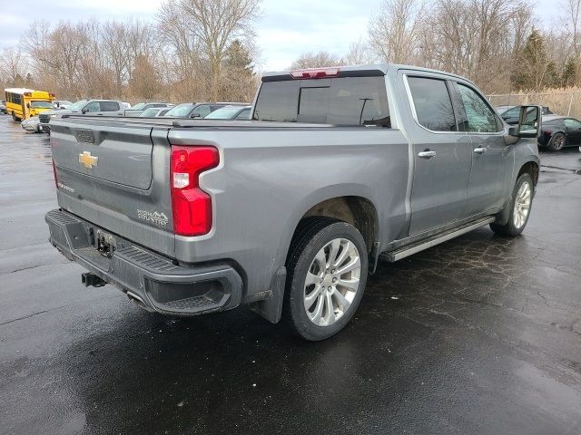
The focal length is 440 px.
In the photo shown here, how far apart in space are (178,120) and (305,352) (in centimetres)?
190

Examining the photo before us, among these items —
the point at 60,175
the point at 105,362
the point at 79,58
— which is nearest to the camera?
the point at 105,362

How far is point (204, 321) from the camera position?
364 cm

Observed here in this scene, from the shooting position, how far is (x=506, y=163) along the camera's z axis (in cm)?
521

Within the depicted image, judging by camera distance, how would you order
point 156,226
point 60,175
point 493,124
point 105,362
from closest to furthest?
point 156,226 < point 105,362 < point 60,175 < point 493,124

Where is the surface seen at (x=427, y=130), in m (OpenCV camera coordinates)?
(1.21, -0.77, 3.87)

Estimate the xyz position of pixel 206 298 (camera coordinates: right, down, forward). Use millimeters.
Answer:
(-491, 475, 2561)

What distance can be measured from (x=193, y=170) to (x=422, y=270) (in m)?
3.22

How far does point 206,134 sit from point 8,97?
47.9m

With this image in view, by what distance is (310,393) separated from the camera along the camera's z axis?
2.71 metres

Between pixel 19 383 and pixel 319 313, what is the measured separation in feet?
6.61

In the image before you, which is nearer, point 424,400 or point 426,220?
point 424,400

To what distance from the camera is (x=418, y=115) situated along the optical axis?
386 centimetres

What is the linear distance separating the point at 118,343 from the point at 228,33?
4026cm

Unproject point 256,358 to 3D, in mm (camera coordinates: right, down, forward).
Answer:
(-240, 997, 3090)

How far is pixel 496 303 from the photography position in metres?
3.96

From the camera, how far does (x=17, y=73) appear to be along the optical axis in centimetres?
7838

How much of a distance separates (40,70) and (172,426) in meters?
73.8

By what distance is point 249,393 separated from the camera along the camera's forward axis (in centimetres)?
271

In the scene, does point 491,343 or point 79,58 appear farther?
point 79,58

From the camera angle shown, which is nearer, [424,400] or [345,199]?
[424,400]

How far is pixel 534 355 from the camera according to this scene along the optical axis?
3129 millimetres

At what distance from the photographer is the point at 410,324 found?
357 centimetres
